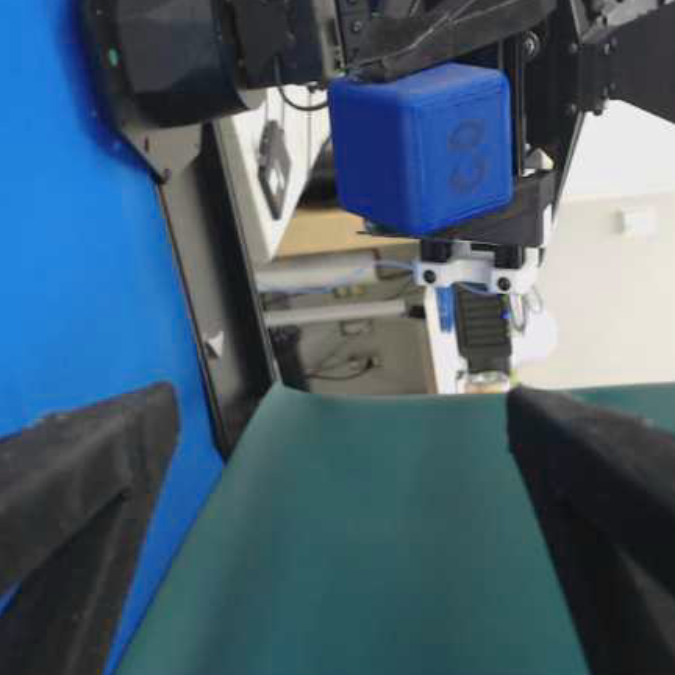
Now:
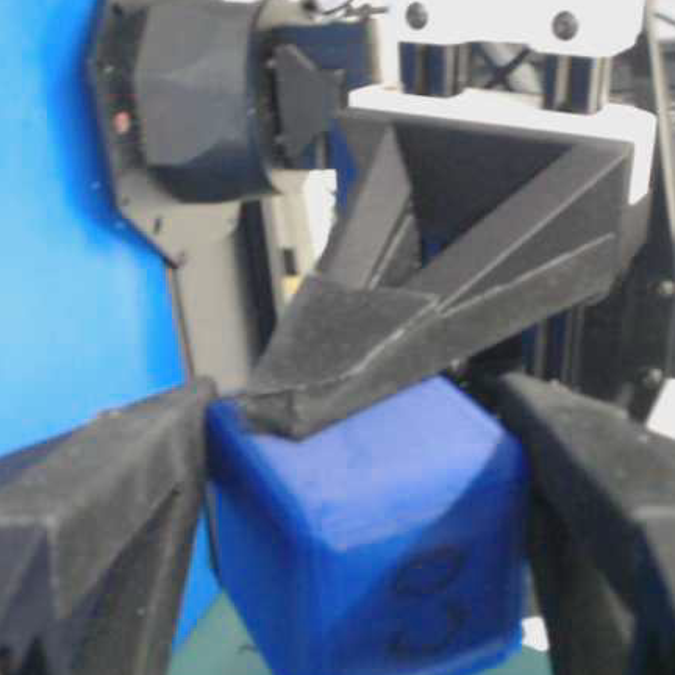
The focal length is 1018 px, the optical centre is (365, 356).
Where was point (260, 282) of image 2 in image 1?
[223, 203]
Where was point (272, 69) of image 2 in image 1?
[230, 3]
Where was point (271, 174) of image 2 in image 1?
[239, 91]
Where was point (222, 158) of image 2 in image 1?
[197, 81]
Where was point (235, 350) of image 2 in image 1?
[211, 261]
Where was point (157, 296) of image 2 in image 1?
[149, 207]
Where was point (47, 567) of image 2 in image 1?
on the gripper
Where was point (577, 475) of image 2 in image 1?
on the gripper
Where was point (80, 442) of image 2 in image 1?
on the gripper
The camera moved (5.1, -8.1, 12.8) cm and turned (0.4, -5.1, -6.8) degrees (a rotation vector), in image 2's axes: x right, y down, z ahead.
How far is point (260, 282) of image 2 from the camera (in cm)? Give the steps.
In image 1: (223, 203)
Lens distortion: small
Corrected for the turn = (223, 203) rotated by (-0.4, 5.1, 6.8) degrees = (333, 201)
Parallax in y = 201 - 282 = -81 px
Pixels from centre = 201 - 356 = -155 px
Depth = (focal length * move down - pixels from centre * move ahead) / parallax = (1018 * (-8.1) - (-155) * 12.8) / (-81) = (-8245.8 - (-1984)) / (-81) = -6261.8 / (-81) = 77.3 cm
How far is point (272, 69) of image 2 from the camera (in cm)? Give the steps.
In image 1: (230, 3)
Lens distortion: small
Corrected for the turn = (230, 3) rotated by (-0.4, 5.1, 6.8) degrees = (363, 5)
Parallax in x = 363 - 272 = 91 px
Pixels from centre = 363 - 365 = -2 px
Depth = (focal length * move right - pixels from centre * move ahead) / parallax = (1018 * 5.1 - (-2) * 12.8) / 91 = (5191.8 - (-25.6)) / 91 = 5217.4 / 91 = 57.3 cm
